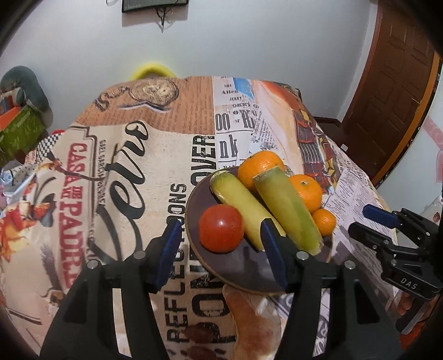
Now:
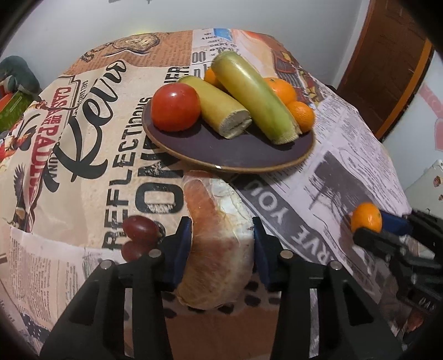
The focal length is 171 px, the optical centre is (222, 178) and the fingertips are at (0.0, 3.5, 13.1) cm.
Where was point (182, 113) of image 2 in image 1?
[229, 240]
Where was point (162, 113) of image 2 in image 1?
[211, 240]
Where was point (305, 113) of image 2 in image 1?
[328, 222]
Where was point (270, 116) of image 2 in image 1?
[302, 237]
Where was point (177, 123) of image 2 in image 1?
[224, 249]
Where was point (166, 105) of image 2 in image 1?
[216, 233]
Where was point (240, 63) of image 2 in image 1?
[284, 186]
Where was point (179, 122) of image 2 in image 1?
[227, 248]
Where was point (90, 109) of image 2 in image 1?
[118, 195]
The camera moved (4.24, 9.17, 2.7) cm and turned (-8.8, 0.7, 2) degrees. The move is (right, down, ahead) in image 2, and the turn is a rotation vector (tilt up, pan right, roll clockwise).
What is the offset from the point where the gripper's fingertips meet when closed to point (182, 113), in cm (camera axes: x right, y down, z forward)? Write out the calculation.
In image 1: (229, 240)
Lens distortion: too large to triangulate
Estimated depth ≈ 13.5 cm
Right of the camera ≈ -3.4 cm
Down from the camera ≈ -5.5 cm
From the fingertips = (right, down, depth) - fingertips = (-3.4, -5.5, 13.5) - (0.0, 3.5, 13.1) = (-3.4, -9.0, 0.4) cm
If I closed now, would that point be between the fingertips? no
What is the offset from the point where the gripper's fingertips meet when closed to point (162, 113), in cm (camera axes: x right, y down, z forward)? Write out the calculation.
In image 1: (211, 240)
Lens distortion: too large to triangulate
Estimated depth ≈ 13.2 cm
Right of the camera ≈ -5.1 cm
Down from the camera ≈ -5.5 cm
From the fingertips = (right, down, depth) - fingertips = (-5.1, -5.5, 13.2) - (0.0, 3.5, 13.1) = (-5.1, -9.0, 0.1) cm
If I closed now, would that point be between the fingertips? no
